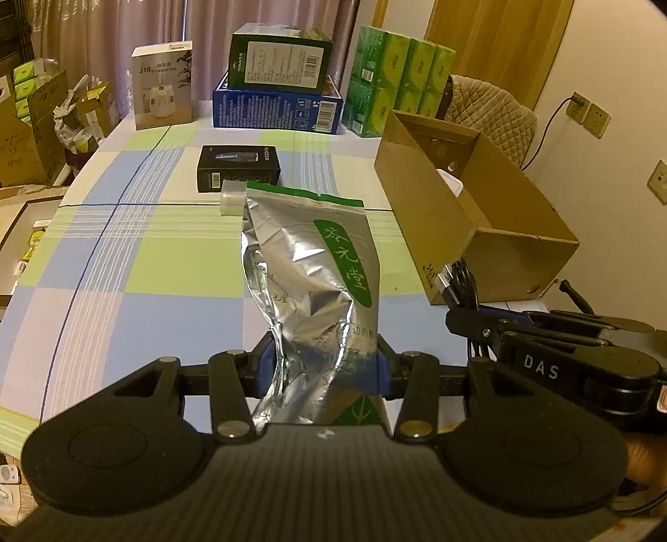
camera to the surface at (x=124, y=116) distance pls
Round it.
129 centimeters.
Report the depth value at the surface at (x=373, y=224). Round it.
48 centimeters.
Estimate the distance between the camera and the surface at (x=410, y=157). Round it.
43 centimeters.
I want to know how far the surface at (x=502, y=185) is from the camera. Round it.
50 centimeters.
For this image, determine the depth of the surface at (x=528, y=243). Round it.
31 centimeters.
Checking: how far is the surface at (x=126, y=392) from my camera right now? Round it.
7 centimeters.
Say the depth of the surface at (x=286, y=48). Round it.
51 centimeters.
